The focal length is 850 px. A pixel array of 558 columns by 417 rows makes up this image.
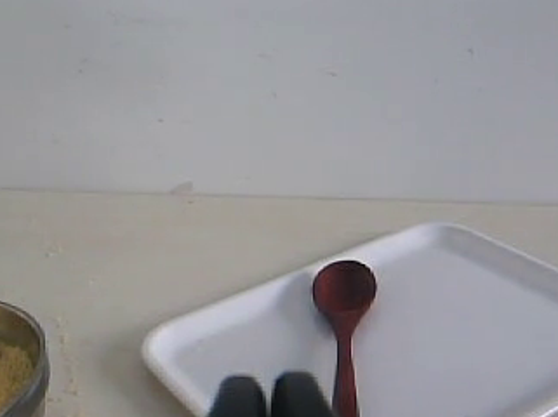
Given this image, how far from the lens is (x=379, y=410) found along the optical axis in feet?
1.497

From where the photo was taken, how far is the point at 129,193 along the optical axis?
0.738 metres

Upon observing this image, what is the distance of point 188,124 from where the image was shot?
0.701m

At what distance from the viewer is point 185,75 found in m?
0.681

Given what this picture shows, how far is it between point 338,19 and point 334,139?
9.7 centimetres

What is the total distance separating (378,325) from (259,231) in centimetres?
16.0

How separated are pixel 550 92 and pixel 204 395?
34.4cm

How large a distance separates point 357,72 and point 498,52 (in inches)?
4.08

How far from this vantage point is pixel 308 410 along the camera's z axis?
0.103 meters

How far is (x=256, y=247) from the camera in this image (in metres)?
0.635

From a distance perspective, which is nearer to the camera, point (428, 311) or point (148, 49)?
point (428, 311)

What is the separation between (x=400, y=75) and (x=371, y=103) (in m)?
0.032

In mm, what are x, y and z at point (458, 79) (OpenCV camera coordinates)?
(133, -97, 640)

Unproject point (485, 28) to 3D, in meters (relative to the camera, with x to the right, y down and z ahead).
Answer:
(0.148, -0.129, 0.618)

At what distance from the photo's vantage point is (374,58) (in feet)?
2.115

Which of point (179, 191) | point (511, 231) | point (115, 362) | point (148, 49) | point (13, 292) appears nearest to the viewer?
point (115, 362)

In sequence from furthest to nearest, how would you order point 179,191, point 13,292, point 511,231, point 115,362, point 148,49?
1. point 179,191
2. point 148,49
3. point 511,231
4. point 13,292
5. point 115,362

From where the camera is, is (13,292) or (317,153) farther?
(317,153)

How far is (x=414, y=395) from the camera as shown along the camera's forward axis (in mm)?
467

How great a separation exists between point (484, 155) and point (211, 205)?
0.222m

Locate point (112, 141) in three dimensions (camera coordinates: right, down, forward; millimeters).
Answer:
(-141, -57, 722)

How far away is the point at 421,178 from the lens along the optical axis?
2.241 feet
